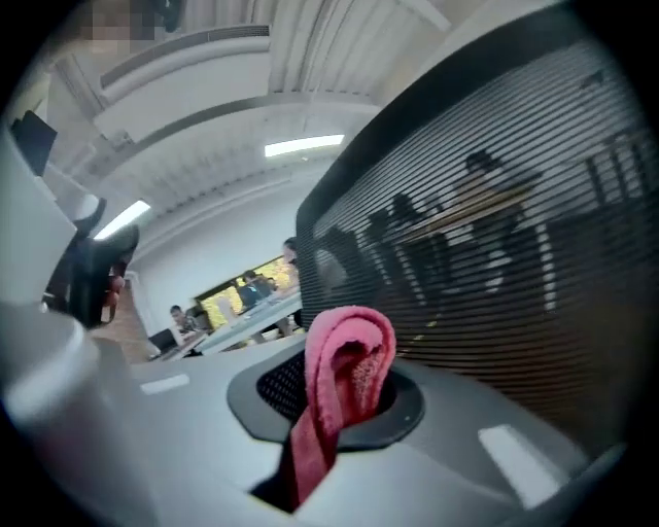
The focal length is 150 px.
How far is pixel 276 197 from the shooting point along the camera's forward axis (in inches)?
119.25

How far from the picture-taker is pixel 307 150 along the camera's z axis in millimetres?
2703

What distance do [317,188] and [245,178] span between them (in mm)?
3239

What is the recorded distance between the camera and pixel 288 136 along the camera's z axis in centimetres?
213.5

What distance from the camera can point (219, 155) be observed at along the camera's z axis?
177.1cm

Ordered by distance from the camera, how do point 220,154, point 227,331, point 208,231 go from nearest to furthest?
point 227,331, point 220,154, point 208,231

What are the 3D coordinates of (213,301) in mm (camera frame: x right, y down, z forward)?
(-2314, 834, 2558)

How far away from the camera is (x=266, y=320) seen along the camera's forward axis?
0.795 meters

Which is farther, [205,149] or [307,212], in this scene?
[205,149]

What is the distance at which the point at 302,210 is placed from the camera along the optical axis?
239 mm

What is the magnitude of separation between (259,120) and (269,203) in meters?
1.603

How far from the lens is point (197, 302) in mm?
2418

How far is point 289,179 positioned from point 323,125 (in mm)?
1142

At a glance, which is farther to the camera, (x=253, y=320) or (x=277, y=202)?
(x=277, y=202)

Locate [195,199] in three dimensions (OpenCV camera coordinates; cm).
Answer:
(-254.6, -110.3, 223.7)

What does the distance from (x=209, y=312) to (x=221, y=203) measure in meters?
2.093

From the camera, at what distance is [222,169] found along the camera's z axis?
80.66 inches
